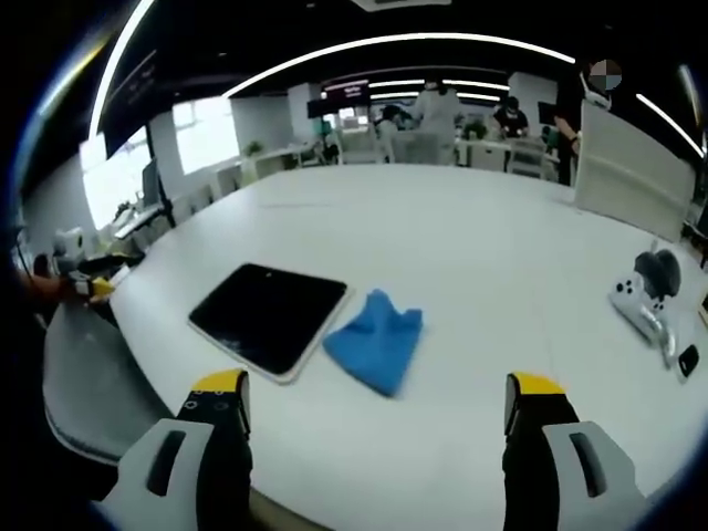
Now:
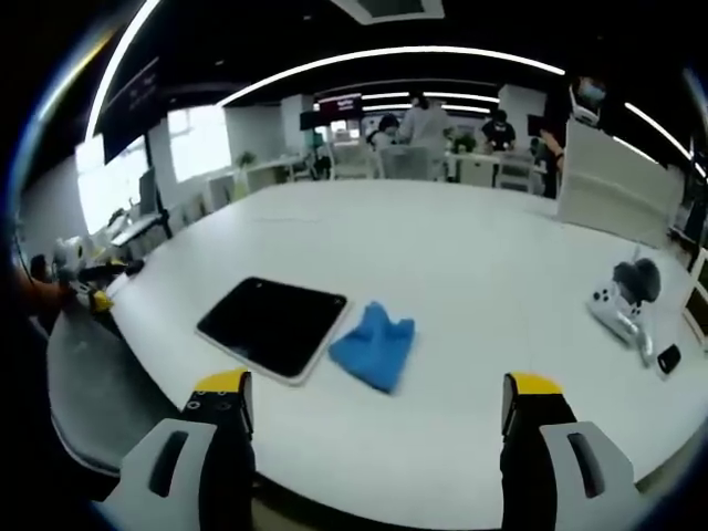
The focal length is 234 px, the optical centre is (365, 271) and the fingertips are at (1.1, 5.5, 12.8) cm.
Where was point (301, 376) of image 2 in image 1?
[293, 372]
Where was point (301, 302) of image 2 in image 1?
[298, 289]
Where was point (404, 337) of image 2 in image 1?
[410, 330]
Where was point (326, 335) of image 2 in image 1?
[323, 325]
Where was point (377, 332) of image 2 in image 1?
[379, 323]
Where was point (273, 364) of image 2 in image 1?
[265, 359]
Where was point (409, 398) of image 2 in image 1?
[414, 402]
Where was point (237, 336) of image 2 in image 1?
[227, 327]
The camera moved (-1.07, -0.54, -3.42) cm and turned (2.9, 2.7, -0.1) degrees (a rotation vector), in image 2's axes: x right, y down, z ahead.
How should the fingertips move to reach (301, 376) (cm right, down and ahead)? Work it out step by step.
Match in image 1: (293, 372)
Lens distortion: small
Corrected for the turn = (293, 372) rotated by (-2.9, -2.7, 0.1) degrees = (279, 388)
Parallax in x = 279 - 301 = -22 px
Pixels from centre = 279 - 365 = -86 px
Depth = (focal length · move right - pixels from centre · move ahead) / parallax = (234 · (-1.07) - (-86) · (-3.42)) / (-22) = (-250.38 - 294.12) / (-22) = -544.5 / (-22) = 24.8 cm
Right of the camera ≈ -7.5 cm
Down from the camera ≈ 12.3 cm
Offset = (right, down, depth) - fingertips = (-7.5, 12.3, 24.8) - (1.1, 5.5, 12.8) = (-8.6, 6.8, 12.0) cm
If I closed now, would that point be between the fingertips? no
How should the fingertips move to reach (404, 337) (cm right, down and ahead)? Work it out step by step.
Match in image 1: (410, 330)
Lens distortion: small
Corrected for the turn = (410, 330) rotated by (-2.9, -2.7, 0.1) degrees = (399, 342)
Parallax in x = 399 - 404 = -5 px, too small to triangulate
Estimated depth ≈ 27.4 cm
Right of the camera ≈ 4.7 cm
Down from the camera ≈ 8.1 cm
Offset = (right, down, depth) - fingertips = (4.7, 8.1, 27.4) - (1.1, 5.5, 12.8) = (3.6, 2.6, 14.6) cm
If I closed now, would that point be between the fingertips? no
